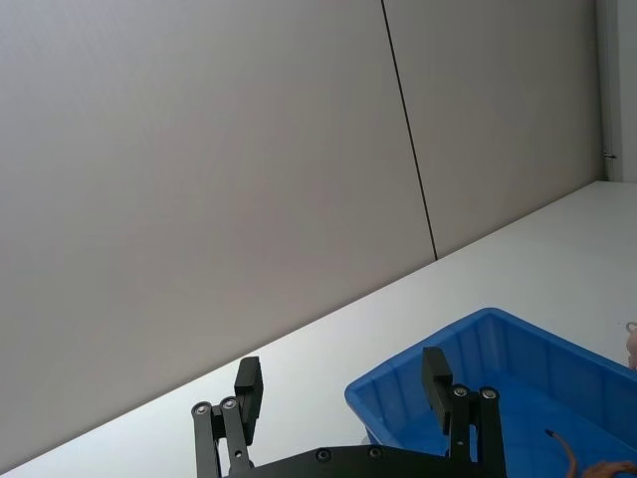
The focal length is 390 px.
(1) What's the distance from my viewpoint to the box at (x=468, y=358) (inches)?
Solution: around 14.9 in
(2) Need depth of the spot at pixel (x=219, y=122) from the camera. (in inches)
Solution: around 19.5 in
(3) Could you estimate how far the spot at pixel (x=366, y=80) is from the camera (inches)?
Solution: around 22.3 in
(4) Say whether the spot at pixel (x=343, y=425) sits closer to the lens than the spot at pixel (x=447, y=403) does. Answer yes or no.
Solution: no
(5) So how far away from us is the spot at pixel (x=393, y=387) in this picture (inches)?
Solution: around 13.6 in
